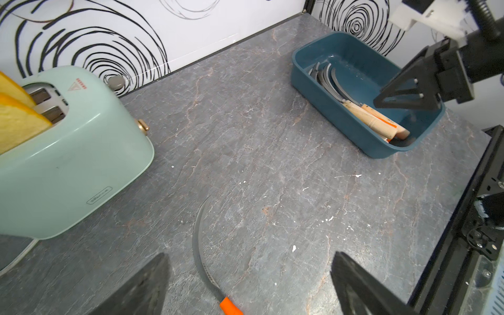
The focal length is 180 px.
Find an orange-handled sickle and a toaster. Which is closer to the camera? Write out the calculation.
Orange-handled sickle: pixel (224, 301), depth ≈ 28.0 cm
Toaster: pixel (65, 171), depth ≈ 23.4 cm
Depths: 23.4 < 28.0
Closer: toaster
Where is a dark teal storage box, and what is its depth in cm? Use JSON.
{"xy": [365, 70], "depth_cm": 53.9}
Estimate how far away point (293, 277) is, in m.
0.31
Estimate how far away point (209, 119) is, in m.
0.44
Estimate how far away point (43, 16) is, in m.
0.32
